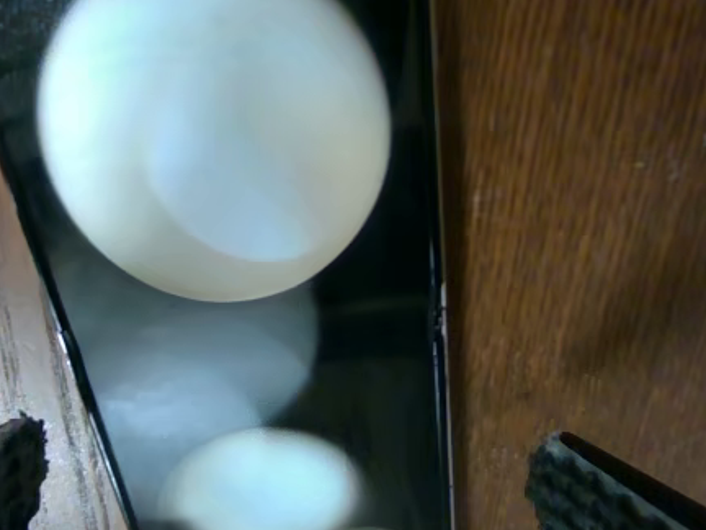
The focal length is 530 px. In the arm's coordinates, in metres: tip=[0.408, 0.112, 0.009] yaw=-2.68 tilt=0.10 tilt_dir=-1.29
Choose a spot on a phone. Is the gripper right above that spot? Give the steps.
Phone: pixel (309, 363)
Going straight down, the gripper lands at: (292, 412)
Error right in the image ≈ 0.003 m
Error up in the image ≈ 0.011 m
Image right, in the arm's axes = (cos(yaw), sin(yaw)) = (cos(-2.68), sin(-2.68)) = (-0.895, -0.445)
Image up, in the arm's axes = (-sin(yaw), cos(yaw)) = (0.445, -0.895)
Move = error right · image right + error up · image up = 0.003 · (-0.895, -0.445) + 0.011 · (0.445, -0.895) = (0.002, -0.011) m
New position = tip + move = (0.408, 0.112) + (0.002, -0.011) = (0.410, 0.101) m
Distance to move = √(0.002² + (-0.011)²) = 0.011 m
Lined up (within 0.02 m)? 0.011 < 0.02, so yes
